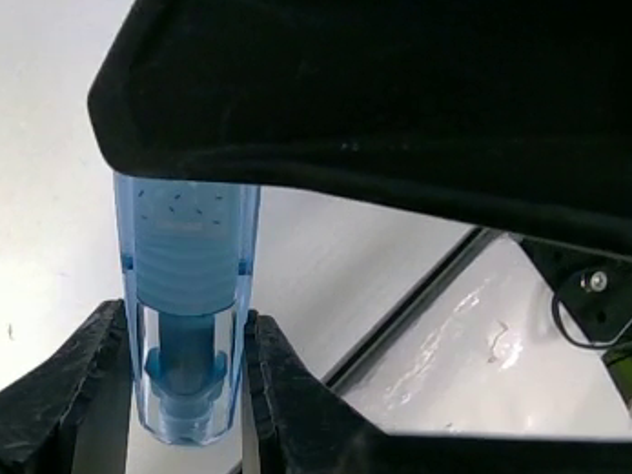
I'd like the distance from the camera to the spot at (450, 79). 0.074 m
The spot at (603, 194) is how far from the camera? 0.069 m
The spot at (44, 349) from the spot at (6, 221), distance? 0.054 m
Depth reading at the spot at (102, 223)? 0.290 m
What's the straight distance from the spot at (603, 194) over to the spot at (44, 57)? 0.263 m
